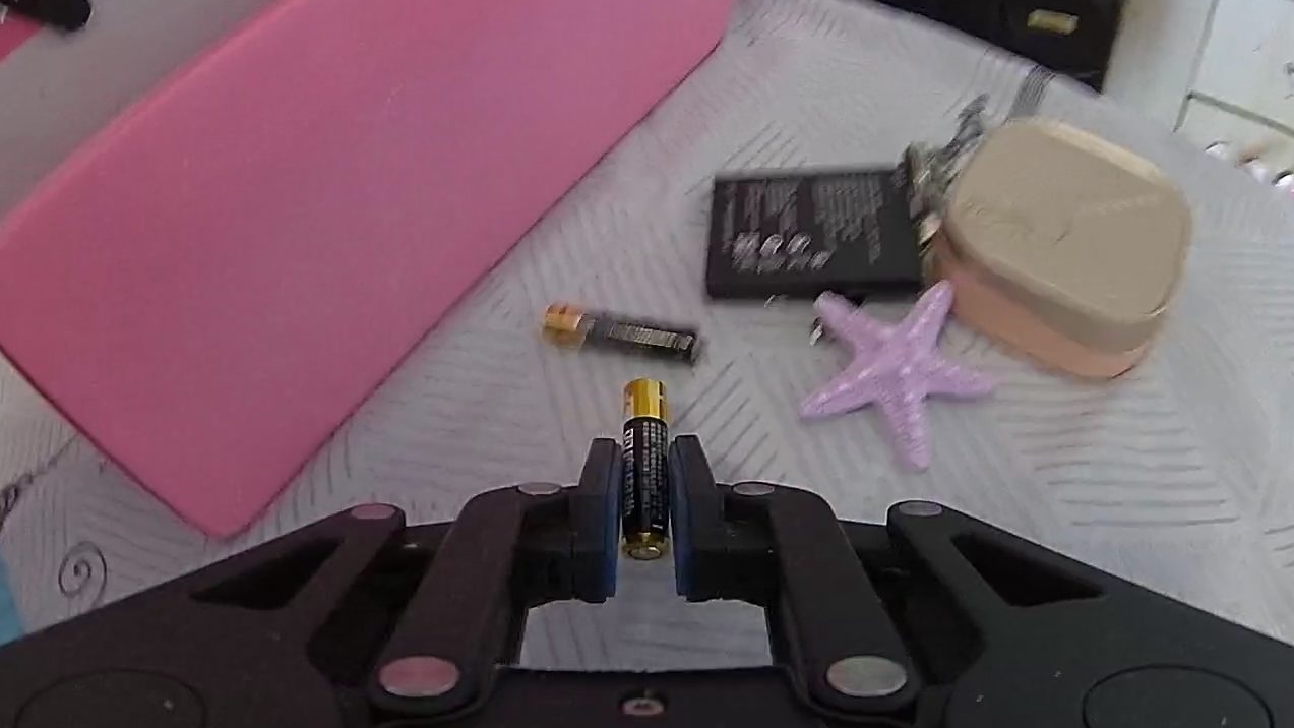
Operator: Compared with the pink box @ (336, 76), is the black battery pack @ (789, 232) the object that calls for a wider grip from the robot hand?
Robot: no
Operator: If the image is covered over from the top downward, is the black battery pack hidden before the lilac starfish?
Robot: yes
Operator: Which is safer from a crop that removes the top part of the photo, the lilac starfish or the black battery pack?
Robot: the lilac starfish
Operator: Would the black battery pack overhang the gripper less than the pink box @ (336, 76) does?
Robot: yes
